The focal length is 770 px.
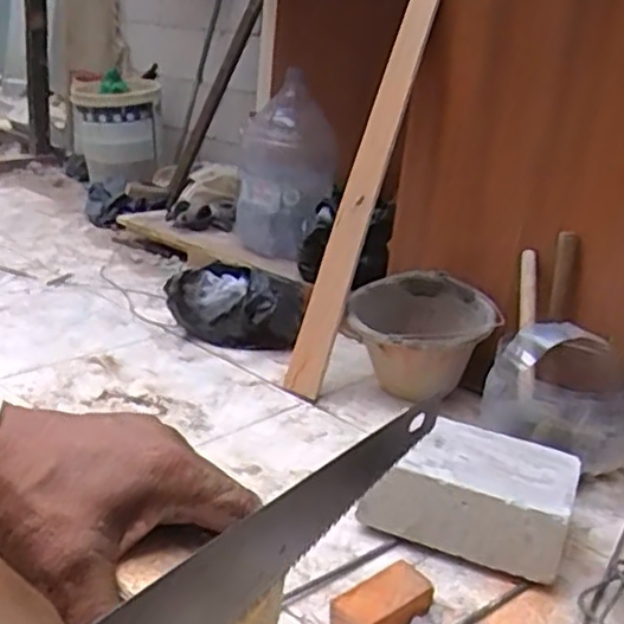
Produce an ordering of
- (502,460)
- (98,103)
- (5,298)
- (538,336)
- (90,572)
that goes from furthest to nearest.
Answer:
(98,103)
(5,298)
(538,336)
(502,460)
(90,572)

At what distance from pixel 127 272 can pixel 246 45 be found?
0.990 meters

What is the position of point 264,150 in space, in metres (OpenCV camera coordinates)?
(-0.114, -0.387, 1.847)

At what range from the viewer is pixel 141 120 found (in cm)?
251.0

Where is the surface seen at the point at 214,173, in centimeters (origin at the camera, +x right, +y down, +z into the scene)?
(-32.5, -46.4, 257.2)

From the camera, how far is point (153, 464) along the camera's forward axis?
349mm

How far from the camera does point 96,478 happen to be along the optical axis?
0.337m

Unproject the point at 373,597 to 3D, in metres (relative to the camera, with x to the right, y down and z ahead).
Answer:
(0.069, 0.322, 0.880)

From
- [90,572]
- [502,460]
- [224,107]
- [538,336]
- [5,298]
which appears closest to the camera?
[90,572]

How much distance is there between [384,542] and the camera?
40.84 inches

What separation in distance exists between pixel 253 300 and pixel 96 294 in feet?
1.521

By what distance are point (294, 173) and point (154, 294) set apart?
0.445 m

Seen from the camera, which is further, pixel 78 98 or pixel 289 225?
pixel 78 98

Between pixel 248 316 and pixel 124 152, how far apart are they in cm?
122.3

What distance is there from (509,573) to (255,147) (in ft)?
3.944

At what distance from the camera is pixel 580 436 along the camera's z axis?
125.8cm

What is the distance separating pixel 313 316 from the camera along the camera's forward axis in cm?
154.2

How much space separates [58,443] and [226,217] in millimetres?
1776

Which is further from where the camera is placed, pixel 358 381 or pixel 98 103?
pixel 98 103

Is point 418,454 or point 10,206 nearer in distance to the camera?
point 418,454

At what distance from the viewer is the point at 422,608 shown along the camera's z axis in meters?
0.909

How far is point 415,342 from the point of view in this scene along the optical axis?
1.276 m

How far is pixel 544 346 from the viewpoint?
3.974 ft
